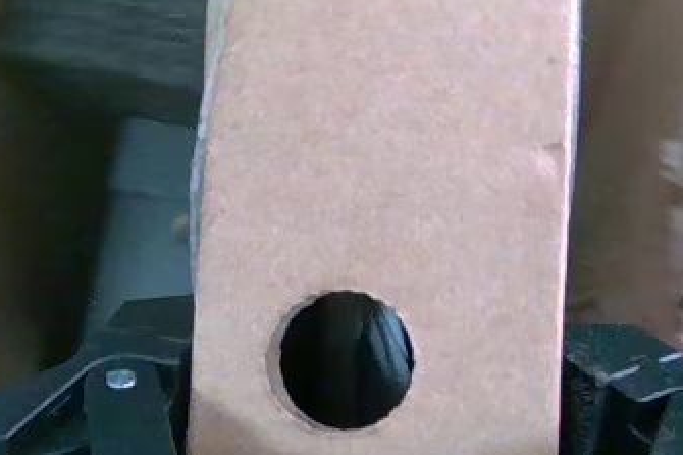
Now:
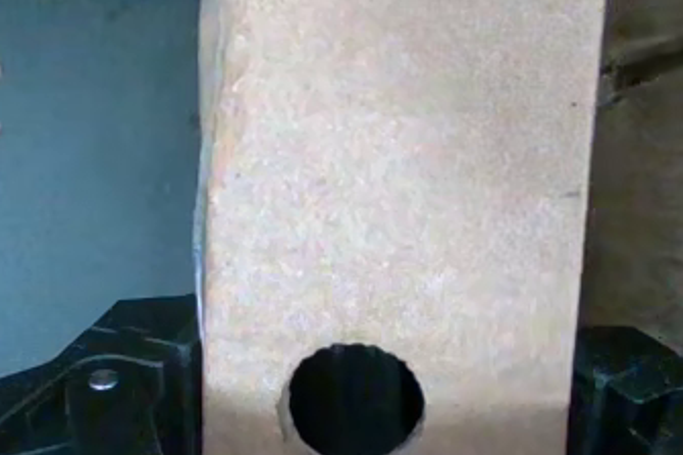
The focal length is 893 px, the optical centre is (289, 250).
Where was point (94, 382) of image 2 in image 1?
on the gripper
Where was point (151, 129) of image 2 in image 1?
hidden
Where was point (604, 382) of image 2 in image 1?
on the gripper
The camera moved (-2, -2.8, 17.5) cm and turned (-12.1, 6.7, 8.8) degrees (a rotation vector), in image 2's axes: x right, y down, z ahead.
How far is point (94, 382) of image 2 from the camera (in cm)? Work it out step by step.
Same point in image 1: it moves with the camera, so can't triangulate
Depth by eye ≈ 11.5 cm
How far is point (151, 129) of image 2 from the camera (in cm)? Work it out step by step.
Same point in image 1: hidden, so can't triangulate
Depth by eye ≈ 29.0 cm
